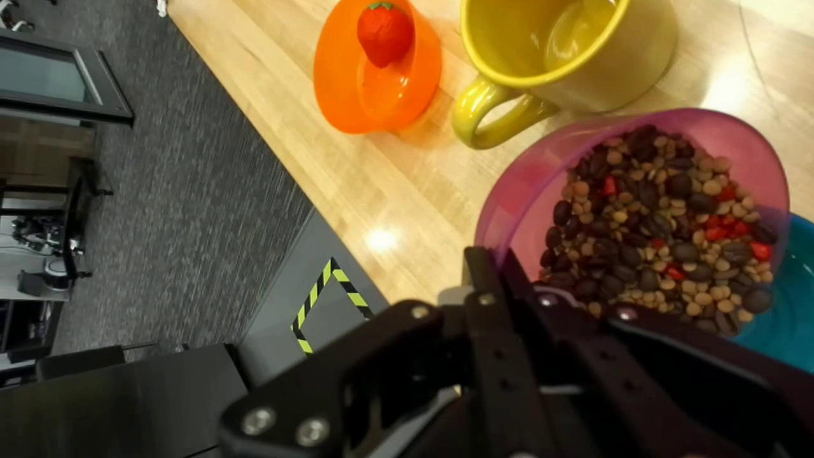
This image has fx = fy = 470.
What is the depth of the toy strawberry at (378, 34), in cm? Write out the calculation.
Physical size: about 4.6 cm
Edges: (360, 43), (412, 20)
Size in the image = sqrt((412 - 360)^2 + (43 - 20)^2) = 57 px
Depth = focal length * physical size / size in the image = 470 * 4.6 / 57 = 37.9 cm
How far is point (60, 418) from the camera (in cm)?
184.1
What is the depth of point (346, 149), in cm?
45.9
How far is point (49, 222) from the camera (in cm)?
406.6
